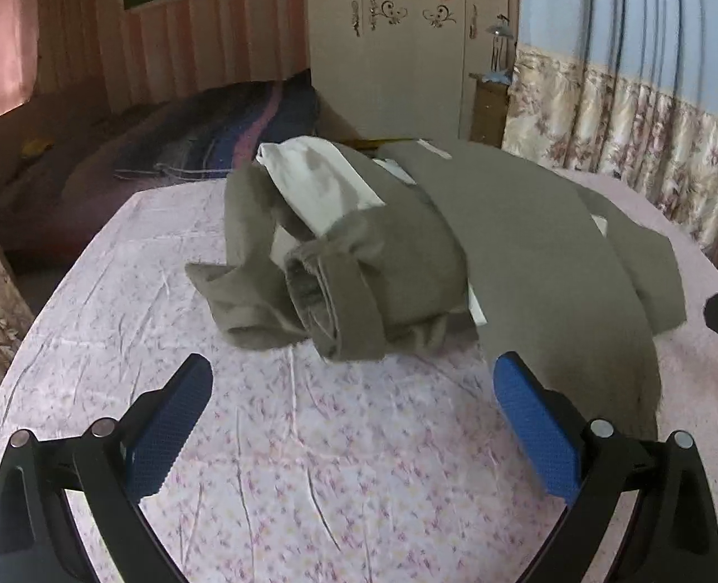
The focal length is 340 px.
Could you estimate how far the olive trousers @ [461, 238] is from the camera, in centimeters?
25.9 centimeters.
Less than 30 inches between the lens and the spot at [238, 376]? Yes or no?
Yes.
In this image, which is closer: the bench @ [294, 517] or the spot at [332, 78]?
The bench @ [294, 517].
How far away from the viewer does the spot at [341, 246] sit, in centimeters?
21.1 centimeters.
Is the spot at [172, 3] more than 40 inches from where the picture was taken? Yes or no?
Yes.
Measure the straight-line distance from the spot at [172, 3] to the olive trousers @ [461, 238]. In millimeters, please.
3500 millimeters.
